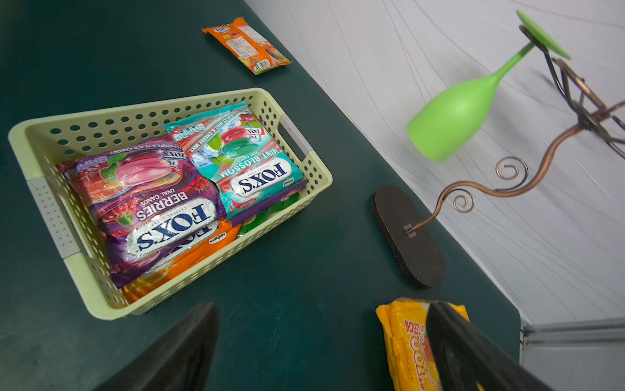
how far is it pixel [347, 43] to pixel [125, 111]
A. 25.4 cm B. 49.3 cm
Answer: B
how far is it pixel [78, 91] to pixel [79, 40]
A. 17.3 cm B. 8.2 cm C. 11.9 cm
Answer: C
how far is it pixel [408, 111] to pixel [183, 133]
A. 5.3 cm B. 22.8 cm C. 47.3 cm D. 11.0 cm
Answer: C
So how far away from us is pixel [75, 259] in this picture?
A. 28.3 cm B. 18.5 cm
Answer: B
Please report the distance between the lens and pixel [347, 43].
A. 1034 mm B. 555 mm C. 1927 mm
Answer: B
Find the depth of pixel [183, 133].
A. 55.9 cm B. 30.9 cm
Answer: B
